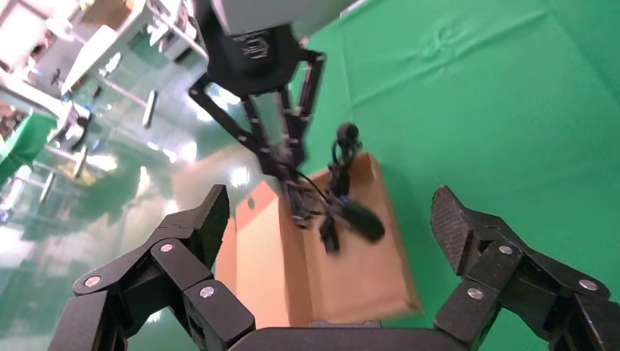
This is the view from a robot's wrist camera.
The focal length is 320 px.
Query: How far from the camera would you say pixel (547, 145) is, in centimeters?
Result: Close to 38.3 cm.
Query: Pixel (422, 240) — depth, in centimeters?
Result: 43.1 cm.
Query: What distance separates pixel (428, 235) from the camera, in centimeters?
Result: Approximately 42.9 cm.
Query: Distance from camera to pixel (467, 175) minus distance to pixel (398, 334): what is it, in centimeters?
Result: It's 35.4 cm farther away.
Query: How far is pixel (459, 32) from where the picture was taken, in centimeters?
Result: Around 51.3 cm.
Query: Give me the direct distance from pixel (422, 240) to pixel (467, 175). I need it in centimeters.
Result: roughly 10.7 cm
